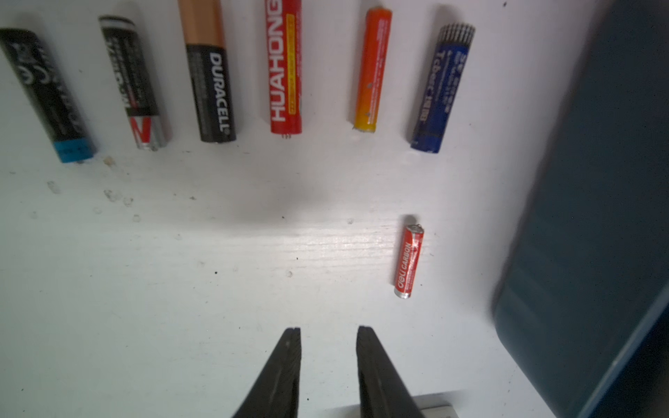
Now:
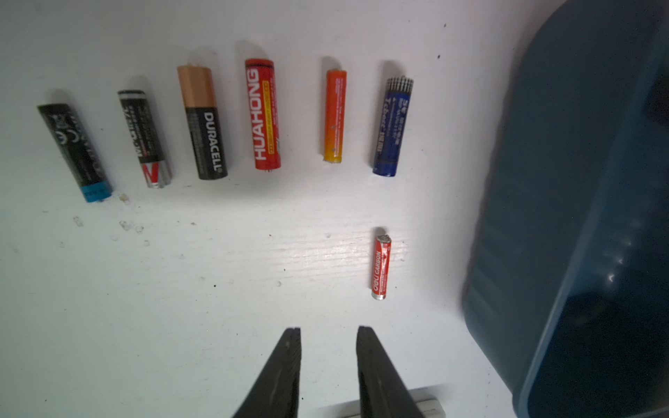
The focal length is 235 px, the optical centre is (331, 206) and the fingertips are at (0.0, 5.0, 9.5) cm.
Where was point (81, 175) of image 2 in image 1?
[53, 126]
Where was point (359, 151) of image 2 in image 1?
[395, 121]
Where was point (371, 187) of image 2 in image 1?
[406, 167]
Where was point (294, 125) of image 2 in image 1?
[319, 82]
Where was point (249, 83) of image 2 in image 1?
[269, 17]
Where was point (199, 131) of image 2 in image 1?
[203, 77]
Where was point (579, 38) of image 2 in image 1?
out of view
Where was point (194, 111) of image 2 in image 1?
[198, 50]
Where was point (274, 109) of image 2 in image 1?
[299, 56]
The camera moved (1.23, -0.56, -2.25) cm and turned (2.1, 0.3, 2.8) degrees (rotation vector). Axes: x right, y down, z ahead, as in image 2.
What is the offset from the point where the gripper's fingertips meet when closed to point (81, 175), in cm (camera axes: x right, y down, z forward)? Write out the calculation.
Same point in image 1: (53, 126)
Lens distortion: small
Without the rotation = (53, 126) rotated by (-2.1, -0.3, -2.8) degrees = (50, 149)
Disparity in x = 50 − 81 = -31 px
Pixels from centre = 50 − 331 = -281 px
Depth = (focal length × move right − pixels from centre × move ahead) ÷ disparity = (235 × 1.23 − (-281) × (-2.25)) ÷ (-31) = (289.05 − 632.25) ÷ (-31) = -343.2 ÷ (-31) = 11.1 cm
Right of the camera = (x − centre x) × depth ÷ focal length = (81 − 331) × 11.1 ÷ 235 = -11.8 cm
Down from the camera = (y − centre y) × depth ÷ focal length = (175 − 206) × 11.1 ÷ 235 = -1.5 cm
From the fingertips = (right, down, depth) − fingertips = (-11.8, -1.5, 11.1) − (0.0, 5.0, 9.5) = (-11.8, -6.5, 1.6) cm
Between the fingers? no
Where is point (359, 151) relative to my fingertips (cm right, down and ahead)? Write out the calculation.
Same point in image 1: (395, 121)
Lens distortion: small
Without the rotation = (395, 121) rotated by (-2.1, -0.3, -2.8) degrees = (389, 128)
Disparity in x = 389 − 359 = 30 px
Pixels from centre = 389 − 331 = 58 px
Depth = (focal length × move right − pixels from centre × move ahead) ÷ disparity = (235 × 1.23 − 58 × (-2.25)) ÷ 30 = (289.05 − (-130.5)) ÷ 30 = 419.55 ÷ 30 = 14.0 cm
Right of the camera ≈ 1.6 cm
Down from the camera ≈ -3.1 cm
From the fingertips = (right, down, depth) − fingertips = (1.6, -3.1, 14.0) − (0.0, 5.0, 9.5) = (1.6, -8.1, 4.5) cm
Between the fingers? no
